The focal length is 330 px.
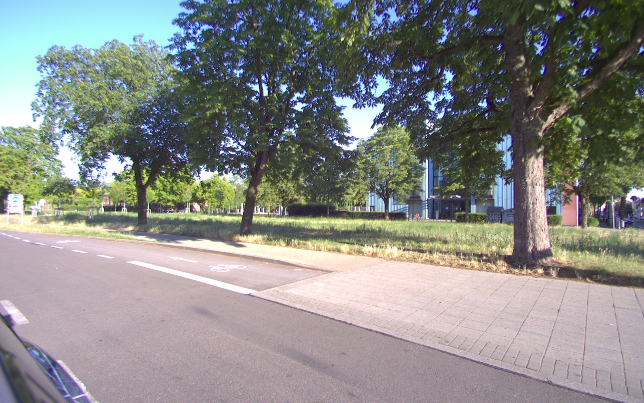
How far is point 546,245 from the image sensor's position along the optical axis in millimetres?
6992

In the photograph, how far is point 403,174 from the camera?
32985mm

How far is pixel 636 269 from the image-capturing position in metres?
6.21

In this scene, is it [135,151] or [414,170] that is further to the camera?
[414,170]

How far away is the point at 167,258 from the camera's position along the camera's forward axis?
30.2 ft

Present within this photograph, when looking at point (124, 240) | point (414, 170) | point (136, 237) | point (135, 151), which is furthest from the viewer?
point (414, 170)

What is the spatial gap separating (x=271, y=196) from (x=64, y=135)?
97.6ft

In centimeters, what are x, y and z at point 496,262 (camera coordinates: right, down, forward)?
(392, 130, 729)

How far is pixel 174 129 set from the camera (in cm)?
1903

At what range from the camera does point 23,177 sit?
4531cm

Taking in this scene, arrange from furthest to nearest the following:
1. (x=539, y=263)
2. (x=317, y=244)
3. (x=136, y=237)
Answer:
(x=136, y=237) > (x=317, y=244) > (x=539, y=263)

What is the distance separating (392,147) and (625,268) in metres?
28.9

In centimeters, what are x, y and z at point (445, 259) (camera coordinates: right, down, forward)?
(308, 137, 800)

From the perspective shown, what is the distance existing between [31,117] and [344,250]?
18.2 metres

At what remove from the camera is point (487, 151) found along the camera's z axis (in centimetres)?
1307

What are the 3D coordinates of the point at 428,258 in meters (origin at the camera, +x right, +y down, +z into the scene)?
(2.74, 1.38, 8.27)

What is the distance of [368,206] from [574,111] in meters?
46.8

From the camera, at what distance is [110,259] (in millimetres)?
9009

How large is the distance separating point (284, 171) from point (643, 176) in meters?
25.4

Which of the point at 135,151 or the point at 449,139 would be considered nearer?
the point at 449,139

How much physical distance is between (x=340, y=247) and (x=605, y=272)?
609 centimetres

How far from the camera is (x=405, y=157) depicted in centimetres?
3418

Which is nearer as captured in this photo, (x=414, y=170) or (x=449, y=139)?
(x=449, y=139)
